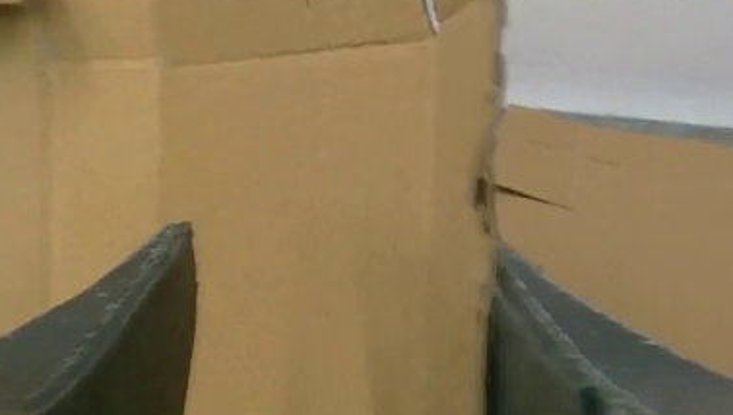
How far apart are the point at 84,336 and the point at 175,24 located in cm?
19.3

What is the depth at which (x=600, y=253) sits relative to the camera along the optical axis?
0.532 m

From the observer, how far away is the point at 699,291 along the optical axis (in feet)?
1.636

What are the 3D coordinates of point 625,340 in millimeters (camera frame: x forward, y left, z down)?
(94, -28, 14)

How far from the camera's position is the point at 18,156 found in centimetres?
32.0

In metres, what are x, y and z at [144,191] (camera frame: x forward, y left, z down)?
(0.291, 0.078, -0.006)

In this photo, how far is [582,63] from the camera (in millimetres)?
666

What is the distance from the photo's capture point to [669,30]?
0.628m

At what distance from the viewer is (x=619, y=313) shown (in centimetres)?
49.2

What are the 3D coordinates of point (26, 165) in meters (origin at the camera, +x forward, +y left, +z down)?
(0.321, 0.133, -0.016)

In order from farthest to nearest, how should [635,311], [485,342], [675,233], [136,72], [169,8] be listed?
[675,233] > [635,311] > [136,72] > [169,8] > [485,342]

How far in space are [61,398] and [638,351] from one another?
0.058 meters

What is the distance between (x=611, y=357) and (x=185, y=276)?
68 mm

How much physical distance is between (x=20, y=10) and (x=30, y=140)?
0.164ft

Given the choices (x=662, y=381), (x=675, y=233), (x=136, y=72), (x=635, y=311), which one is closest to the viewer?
(x=662, y=381)

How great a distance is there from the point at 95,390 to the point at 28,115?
26.1 cm

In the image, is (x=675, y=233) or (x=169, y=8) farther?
(x=675, y=233)

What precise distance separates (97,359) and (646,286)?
0.463 m

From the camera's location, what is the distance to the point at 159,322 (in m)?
0.115

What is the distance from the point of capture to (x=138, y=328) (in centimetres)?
10.3

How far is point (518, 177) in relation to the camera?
594mm

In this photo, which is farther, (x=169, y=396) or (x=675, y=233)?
(x=675, y=233)

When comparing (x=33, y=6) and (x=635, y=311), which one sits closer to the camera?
(x=33, y=6)
